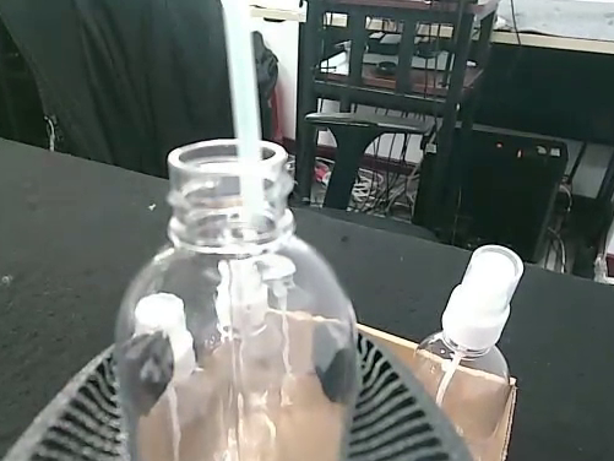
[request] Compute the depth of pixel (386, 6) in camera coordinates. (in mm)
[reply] Roughly 1164 mm from the viewpoint.
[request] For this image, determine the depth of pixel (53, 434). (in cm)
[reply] Its depth is about 8.6 cm.
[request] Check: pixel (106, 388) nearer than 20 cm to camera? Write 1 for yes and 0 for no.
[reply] 1
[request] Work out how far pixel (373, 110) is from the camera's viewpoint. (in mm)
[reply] I'd say 1255 mm.
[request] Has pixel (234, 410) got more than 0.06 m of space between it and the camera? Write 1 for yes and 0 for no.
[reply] 1
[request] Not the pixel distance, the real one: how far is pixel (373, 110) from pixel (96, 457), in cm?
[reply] Looks like 122.1 cm.
